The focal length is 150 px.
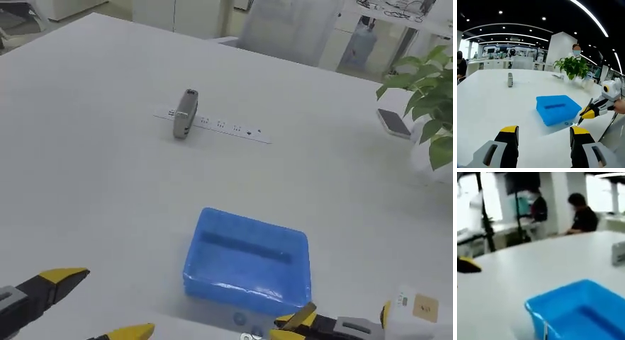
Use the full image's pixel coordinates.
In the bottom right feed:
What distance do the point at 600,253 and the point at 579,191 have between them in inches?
149.66

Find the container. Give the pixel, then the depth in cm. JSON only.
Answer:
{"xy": [598, 333], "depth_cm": 19.6}

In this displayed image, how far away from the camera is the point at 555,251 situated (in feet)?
2.115

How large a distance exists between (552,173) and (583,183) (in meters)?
0.899

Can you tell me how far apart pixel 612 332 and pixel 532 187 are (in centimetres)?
182.0

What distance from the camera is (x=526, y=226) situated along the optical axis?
7.162 feet

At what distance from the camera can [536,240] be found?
243.3cm

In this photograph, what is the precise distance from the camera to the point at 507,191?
6.652 feet

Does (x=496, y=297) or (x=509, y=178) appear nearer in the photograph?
(x=496, y=297)

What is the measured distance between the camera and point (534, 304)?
0.211 m

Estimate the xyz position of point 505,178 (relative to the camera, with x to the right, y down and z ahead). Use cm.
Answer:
(-46.8, -112.0, 191.2)

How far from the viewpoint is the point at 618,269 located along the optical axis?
42.5cm

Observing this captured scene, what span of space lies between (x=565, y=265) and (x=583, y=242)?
36.9cm

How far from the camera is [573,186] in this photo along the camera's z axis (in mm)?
3708

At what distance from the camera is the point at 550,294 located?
224mm

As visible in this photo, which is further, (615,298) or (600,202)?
(600,202)

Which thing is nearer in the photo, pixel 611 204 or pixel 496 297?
pixel 496 297

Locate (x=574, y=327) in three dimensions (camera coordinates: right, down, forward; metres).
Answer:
(0.053, 0.109, 0.215)
